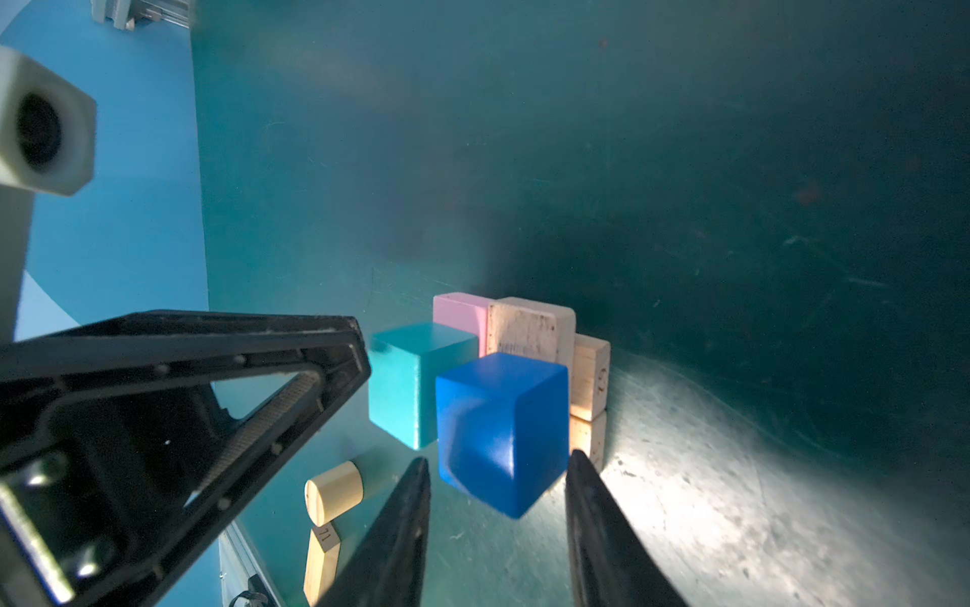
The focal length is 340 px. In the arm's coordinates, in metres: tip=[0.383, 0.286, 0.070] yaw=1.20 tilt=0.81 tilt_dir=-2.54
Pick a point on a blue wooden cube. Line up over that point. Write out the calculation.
Blue wooden cube: at (499, 420)
Spot straight below the gripper: (484, 474)
Gap right in the picture ≈ 0.007 m
Gap up in the picture ≈ 0.018 m
Picture right, in the arm's axes = (cos(yaw), sin(yaw)) = (cos(1.20), sin(1.20)) = (0.362, 0.932)
Picture up, in the arm's axes = (-sin(yaw), cos(yaw)) = (-0.932, 0.362)
Move = gap right × picture right + gap up × picture up = 0.007 × (0.362, 0.932) + 0.018 × (-0.932, 0.362) = (-0.014, 0.013) m
Goal = tip + move = (0.383, 0.286) + (-0.014, 0.013) = (0.369, 0.299) m
Distance to move = √((-0.014)² + 0.013²) = 0.019 m
Lined up before moving (within 0.02 m)? 0.019 < 0.02, so yes
